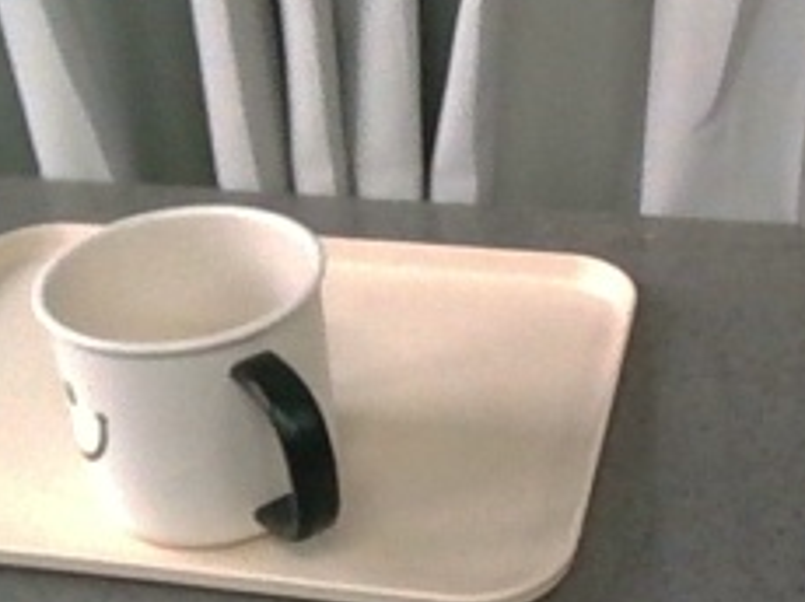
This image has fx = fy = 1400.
- I need to know which of the plate and the mug is farther from the camera.
- the plate
- What width must the gripper clear to close on the mug, in cm?
- ~8.2 cm
- Now find how far the plate located at column 477, row 418 is from the mug located at column 187, row 372. (in cm)
- ~14.1 cm
